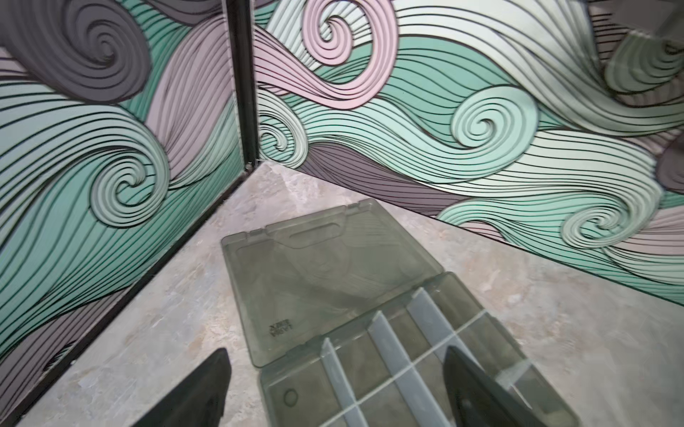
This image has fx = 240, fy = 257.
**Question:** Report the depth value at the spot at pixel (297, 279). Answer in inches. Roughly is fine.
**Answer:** I'd estimate 14 inches.

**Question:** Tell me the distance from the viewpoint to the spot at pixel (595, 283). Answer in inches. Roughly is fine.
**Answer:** Maybe 18 inches.

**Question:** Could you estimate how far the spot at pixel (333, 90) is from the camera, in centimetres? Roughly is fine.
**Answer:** 45 centimetres from the camera.

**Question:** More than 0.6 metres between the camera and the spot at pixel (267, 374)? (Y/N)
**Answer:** N

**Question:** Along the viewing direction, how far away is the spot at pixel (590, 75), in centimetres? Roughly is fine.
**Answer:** Around 34 centimetres.

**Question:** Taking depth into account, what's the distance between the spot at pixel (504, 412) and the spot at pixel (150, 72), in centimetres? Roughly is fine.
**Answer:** 44 centimetres

